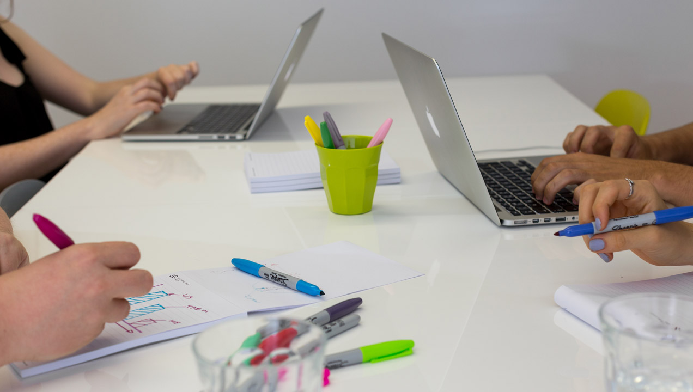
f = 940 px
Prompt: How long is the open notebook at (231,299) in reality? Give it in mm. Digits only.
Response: 458

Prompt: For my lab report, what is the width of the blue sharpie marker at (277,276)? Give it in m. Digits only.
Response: 0.013

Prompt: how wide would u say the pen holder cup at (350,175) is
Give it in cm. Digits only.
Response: 7.6

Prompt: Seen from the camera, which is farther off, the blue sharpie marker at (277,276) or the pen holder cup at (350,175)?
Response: pen holder cup

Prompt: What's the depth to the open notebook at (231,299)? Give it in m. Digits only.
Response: 1.026

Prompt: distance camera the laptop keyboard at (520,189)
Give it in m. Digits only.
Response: 1.331

